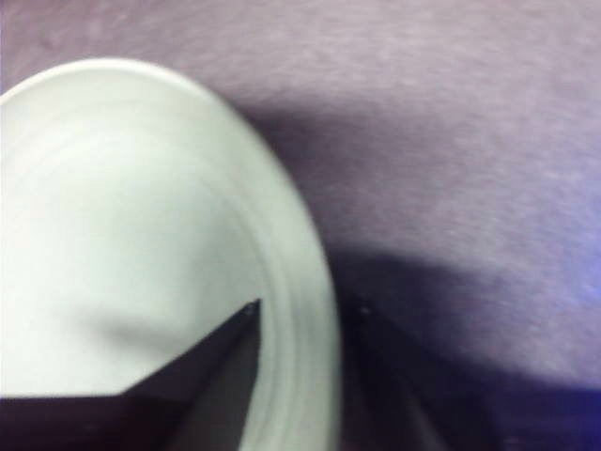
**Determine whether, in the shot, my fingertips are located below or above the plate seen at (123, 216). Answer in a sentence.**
In the shot, the fingertips are below the plate seen at (123, 216).

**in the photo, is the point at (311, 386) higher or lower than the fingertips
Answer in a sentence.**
In the photo, the point at (311, 386) appears lower than the fingertips.

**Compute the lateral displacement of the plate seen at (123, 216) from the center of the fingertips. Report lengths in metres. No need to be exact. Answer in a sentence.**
Measured sideways from the fingers, the position of the plate seen at (123, 216) is 0.07 metres left.

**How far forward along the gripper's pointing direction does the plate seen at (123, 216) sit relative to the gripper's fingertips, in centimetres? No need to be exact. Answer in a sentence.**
The forward distance from the fingertips along the gripper's axis to the plate seen at (123, 216) is 4 centimetres.

